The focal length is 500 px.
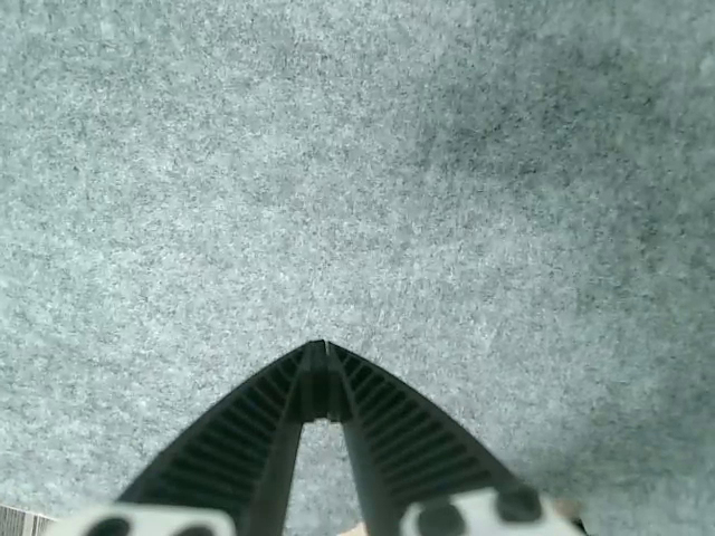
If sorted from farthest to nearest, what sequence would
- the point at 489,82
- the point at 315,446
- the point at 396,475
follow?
1. the point at 315,446
2. the point at 489,82
3. the point at 396,475

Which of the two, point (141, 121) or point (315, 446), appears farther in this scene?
point (315, 446)

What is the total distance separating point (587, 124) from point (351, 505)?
8.16 inches

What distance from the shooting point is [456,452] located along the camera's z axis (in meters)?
0.09

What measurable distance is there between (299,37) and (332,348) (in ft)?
0.43

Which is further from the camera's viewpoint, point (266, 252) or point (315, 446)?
point (315, 446)

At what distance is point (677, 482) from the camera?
0.25 m

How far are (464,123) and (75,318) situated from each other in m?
0.19

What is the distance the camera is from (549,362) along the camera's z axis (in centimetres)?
23.0

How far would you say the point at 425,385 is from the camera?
0.23m

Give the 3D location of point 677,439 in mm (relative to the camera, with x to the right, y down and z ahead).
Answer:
(153, 80, 239)

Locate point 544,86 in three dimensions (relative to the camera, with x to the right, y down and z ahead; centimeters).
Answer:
(7.4, -7.2, 19.9)

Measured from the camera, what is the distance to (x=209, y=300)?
0.23 m

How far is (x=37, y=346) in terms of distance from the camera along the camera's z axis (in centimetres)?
23.7

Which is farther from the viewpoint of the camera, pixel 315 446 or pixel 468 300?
pixel 315 446

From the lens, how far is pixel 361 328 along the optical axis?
228 millimetres

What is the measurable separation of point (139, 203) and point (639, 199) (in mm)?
210

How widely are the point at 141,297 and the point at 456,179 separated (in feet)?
0.49

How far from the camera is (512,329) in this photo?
22.6 cm

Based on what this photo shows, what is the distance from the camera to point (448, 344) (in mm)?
229

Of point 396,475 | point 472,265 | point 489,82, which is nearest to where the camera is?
point 396,475

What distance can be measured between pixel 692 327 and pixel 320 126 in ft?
0.61

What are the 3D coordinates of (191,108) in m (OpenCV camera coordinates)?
(-0.066, -0.065, 0.205)
